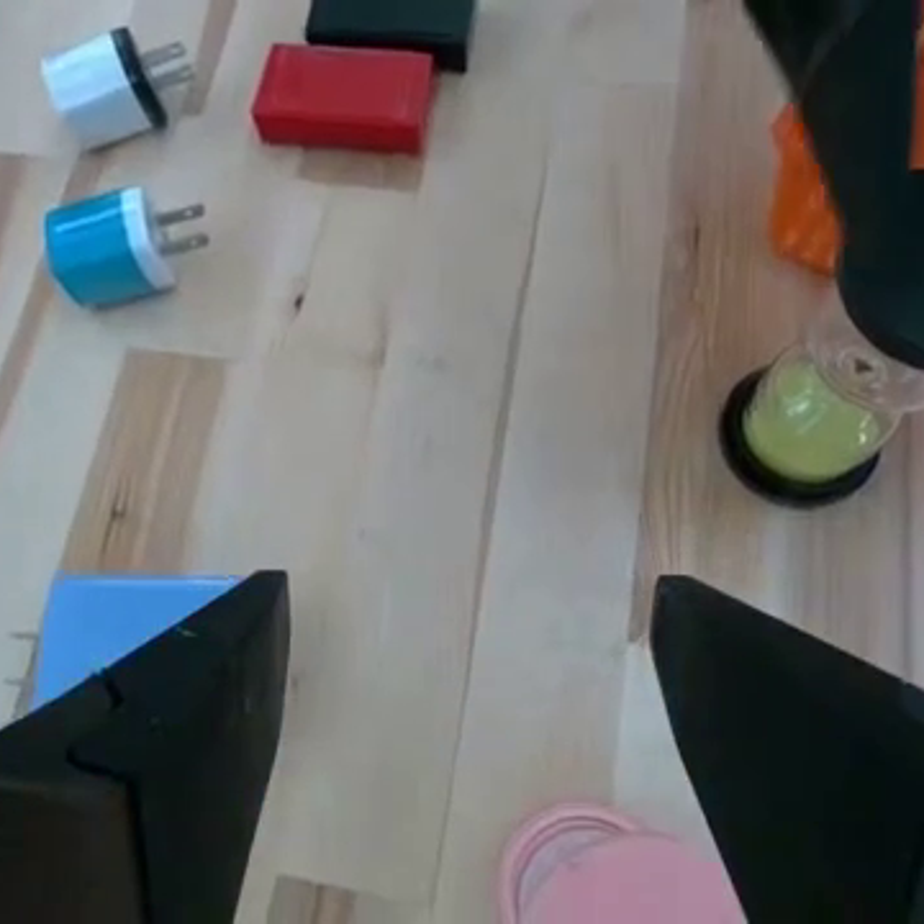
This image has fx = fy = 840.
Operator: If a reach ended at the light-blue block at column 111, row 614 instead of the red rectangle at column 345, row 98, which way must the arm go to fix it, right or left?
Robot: right
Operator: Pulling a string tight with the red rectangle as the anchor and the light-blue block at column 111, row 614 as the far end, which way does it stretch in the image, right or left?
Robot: left
